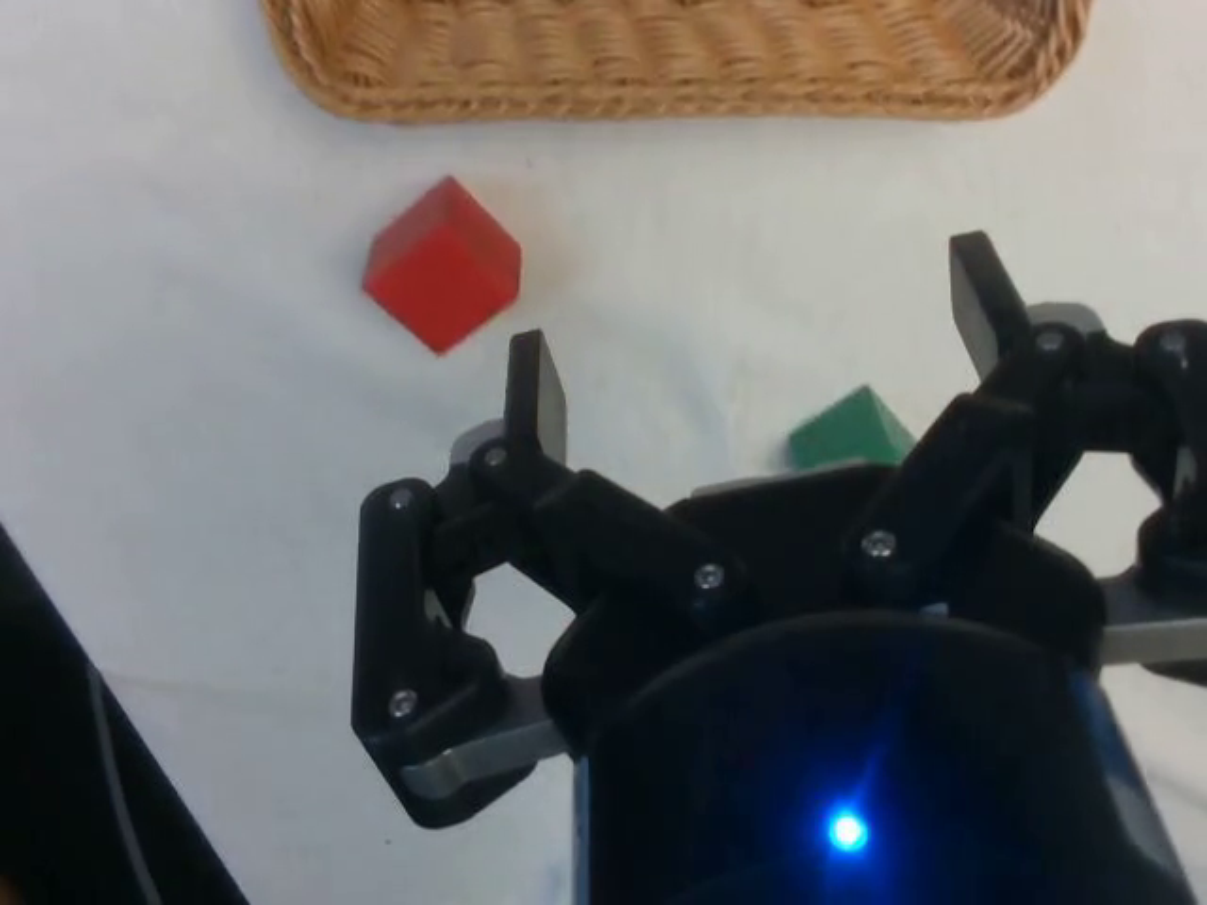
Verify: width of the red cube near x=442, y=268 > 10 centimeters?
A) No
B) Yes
A) No
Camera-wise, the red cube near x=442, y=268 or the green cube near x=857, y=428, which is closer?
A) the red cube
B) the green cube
A) the red cube
